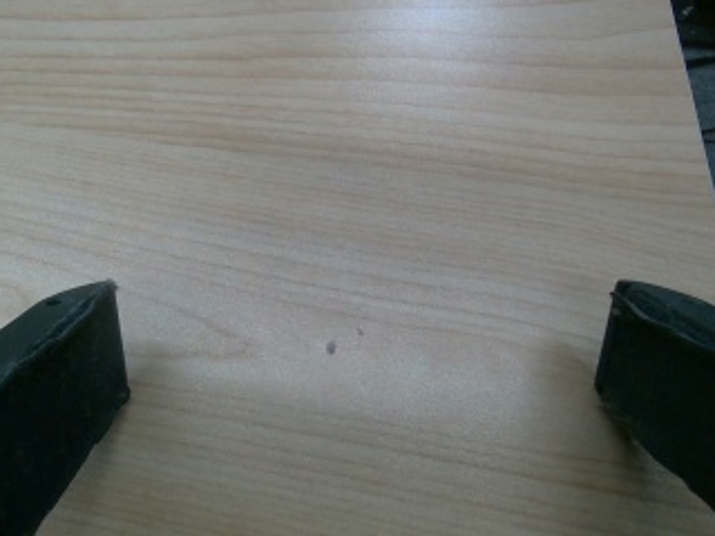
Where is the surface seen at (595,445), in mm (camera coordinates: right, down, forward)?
(45, 34, 95)

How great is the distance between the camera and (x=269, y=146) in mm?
123

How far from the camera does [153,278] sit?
10.5 centimetres

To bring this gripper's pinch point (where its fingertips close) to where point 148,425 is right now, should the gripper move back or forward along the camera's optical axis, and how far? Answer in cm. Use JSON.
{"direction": "back", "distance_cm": 2.2}

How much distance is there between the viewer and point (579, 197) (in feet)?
0.397

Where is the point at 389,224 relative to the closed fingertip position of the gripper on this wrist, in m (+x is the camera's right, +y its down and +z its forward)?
(0.008, -0.017, 0.002)

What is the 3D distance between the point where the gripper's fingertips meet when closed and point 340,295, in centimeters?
0.8

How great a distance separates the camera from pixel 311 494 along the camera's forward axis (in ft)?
0.288

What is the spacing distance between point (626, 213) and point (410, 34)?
0.255 feet

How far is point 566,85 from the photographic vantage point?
5.42 inches

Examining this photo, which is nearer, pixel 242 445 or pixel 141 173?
pixel 242 445

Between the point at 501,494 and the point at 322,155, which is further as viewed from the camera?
the point at 322,155

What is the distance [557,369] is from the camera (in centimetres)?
10.1

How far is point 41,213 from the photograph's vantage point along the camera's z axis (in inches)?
4.34

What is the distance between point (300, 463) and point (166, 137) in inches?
3.41

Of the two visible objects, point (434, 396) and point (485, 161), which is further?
point (485, 161)

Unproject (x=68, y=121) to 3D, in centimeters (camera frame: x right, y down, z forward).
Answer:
(-7.7, -3.9, 12.3)

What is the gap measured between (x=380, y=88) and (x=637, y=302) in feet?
0.282

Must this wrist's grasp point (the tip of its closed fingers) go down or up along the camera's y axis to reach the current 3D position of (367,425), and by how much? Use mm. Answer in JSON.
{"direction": "down", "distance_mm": 24}

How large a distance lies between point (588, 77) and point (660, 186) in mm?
38

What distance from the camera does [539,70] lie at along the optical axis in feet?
0.459

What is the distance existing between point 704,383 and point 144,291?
0.100m

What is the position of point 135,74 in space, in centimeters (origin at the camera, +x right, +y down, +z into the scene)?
(-6.3, -5.4, 13.1)

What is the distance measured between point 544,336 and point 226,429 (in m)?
0.067

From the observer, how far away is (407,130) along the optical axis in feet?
0.418
